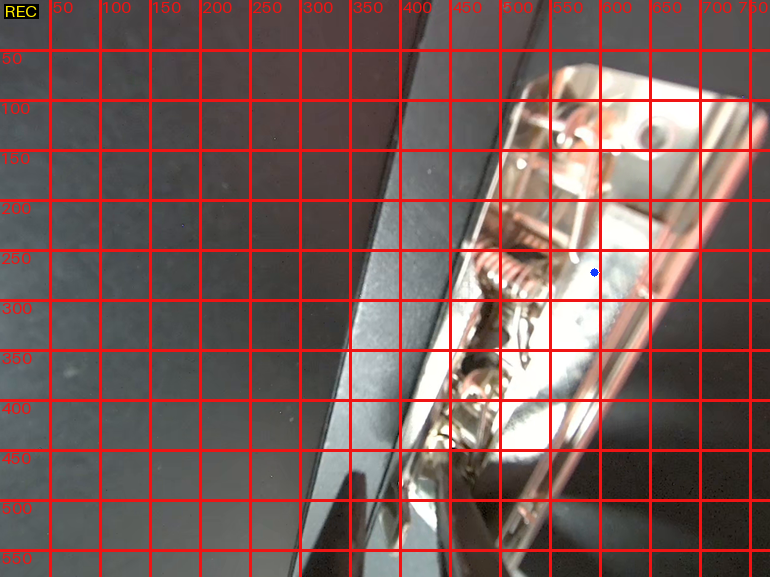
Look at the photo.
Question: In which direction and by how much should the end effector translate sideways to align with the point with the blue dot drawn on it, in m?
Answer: right: 0.036

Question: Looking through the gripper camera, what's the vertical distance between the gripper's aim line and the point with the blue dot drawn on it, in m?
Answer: up: 0.053

